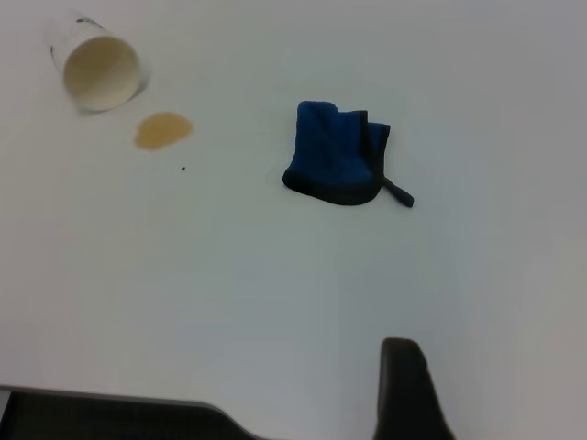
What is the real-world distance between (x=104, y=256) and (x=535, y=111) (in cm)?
48.2

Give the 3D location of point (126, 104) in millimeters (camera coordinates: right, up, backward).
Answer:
(-187, 138, -647)

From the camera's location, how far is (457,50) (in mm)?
672

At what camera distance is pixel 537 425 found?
44.9 cm

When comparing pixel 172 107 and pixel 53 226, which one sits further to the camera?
pixel 172 107

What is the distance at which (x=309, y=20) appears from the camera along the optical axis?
27.97 inches

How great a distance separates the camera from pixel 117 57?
62.3cm

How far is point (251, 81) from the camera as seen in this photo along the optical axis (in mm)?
660

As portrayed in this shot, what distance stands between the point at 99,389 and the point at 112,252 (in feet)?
0.435

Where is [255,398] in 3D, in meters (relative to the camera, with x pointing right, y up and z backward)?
(-0.028, -0.146, -0.469)

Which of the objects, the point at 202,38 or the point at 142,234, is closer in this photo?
the point at 142,234

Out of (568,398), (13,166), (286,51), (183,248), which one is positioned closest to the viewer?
(568,398)

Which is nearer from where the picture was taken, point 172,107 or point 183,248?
point 183,248

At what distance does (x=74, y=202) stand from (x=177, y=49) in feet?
0.787

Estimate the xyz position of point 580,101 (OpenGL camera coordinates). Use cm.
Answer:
(32.3, 13.7, -62.5)

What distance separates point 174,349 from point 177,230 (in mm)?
123

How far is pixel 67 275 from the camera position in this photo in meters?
0.536

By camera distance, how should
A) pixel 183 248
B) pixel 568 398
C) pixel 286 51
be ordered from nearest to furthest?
pixel 568 398 < pixel 183 248 < pixel 286 51

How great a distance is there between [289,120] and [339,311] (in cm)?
23.5

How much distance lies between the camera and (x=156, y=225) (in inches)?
22.09

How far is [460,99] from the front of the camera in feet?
2.074

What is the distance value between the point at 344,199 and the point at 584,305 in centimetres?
23.7

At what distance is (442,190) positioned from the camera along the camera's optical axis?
56.9 centimetres
